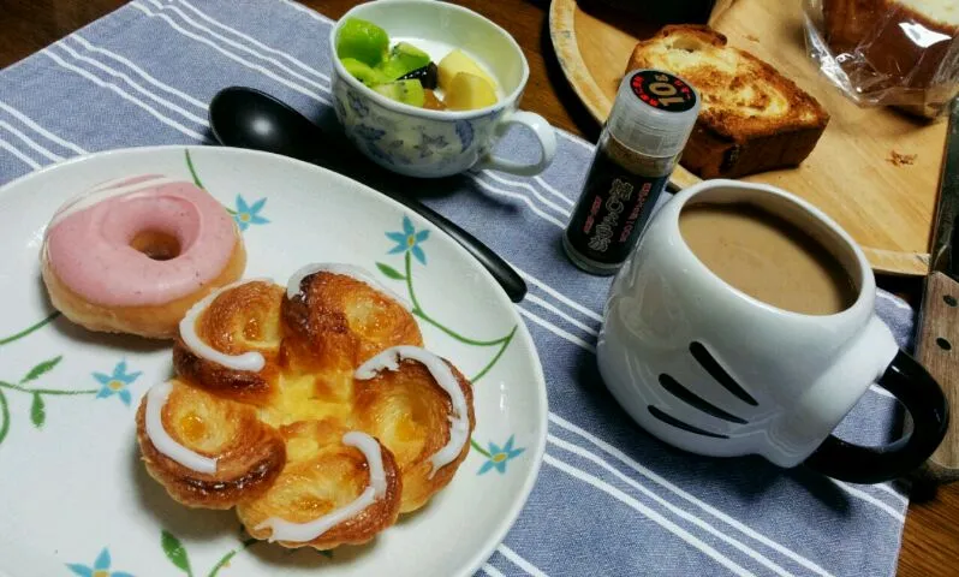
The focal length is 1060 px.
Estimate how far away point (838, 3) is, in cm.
67.9
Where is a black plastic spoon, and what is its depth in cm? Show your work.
Pixel: (315, 147)
Edges: (214, 96), (524, 284)
Apparent size = √((524 − 214)² + (284 − 96)²) = 363 px
Physical size ≈ 16.5 cm
Depth = focal length × physical size / apparent size = 1060 × 16.5 / 363 = 48.2 cm
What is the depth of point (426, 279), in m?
0.437
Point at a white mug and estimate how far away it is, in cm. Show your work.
Pixel: (756, 354)
Edges: (612, 286), (941, 440)
Apparent size = √((941 − 612)² + (440 − 286)²) = 363 px
Physical size ≈ 13.1 cm
Depth = focal length × physical size / apparent size = 1060 × 13.1 / 363 = 38.3 cm
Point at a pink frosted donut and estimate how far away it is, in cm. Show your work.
Pixel: (140, 254)
Edges: (43, 275), (238, 232)
Apparent size = √((238 − 43)² + (275 − 232)²) = 200 px
Physical size ≈ 7.3 cm
Depth = focal length × physical size / apparent size = 1060 × 7.3 / 200 = 38.7 cm
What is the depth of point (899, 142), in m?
0.638
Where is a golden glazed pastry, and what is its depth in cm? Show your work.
Pixel: (305, 410)
Edges: (142, 403), (474, 417)
Apparent size = √((474 − 142)² + (417 − 403)²) = 332 px
Physical size ≈ 11.4 cm
Depth = focal length × physical size / apparent size = 1060 × 11.4 / 332 = 36.4 cm
